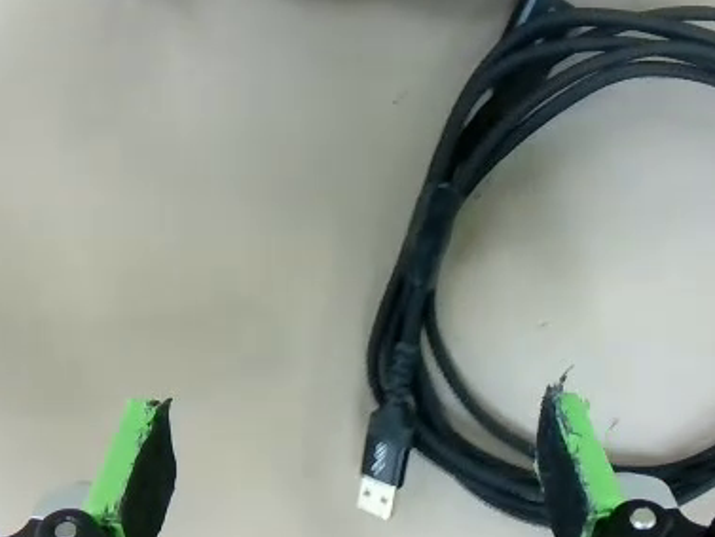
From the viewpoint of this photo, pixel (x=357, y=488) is 22.6 centimetres away.
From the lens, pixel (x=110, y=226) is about 21.3 centimetres away.
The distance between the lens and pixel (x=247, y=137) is 20.4 centimetres.
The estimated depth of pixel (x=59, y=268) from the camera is 21.8 centimetres.
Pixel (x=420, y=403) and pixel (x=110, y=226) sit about 11.3 centimetres from each other.
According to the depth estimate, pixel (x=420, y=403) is 20.5 centimetres from the camera.
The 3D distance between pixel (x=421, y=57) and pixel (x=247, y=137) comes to 5.8 centimetres.
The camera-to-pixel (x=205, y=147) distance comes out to 20.6 centimetres.
